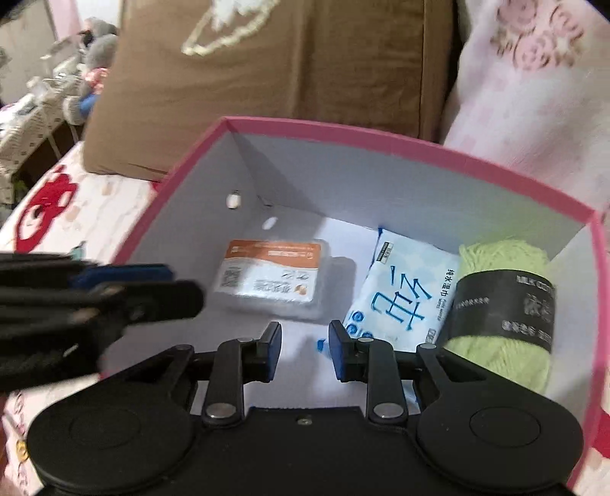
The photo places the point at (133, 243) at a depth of 16 centimetres.
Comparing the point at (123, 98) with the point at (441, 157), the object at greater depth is the point at (123, 98).
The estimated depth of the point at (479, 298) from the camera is 15 centimetres.
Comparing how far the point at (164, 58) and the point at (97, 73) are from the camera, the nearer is the point at (164, 58).
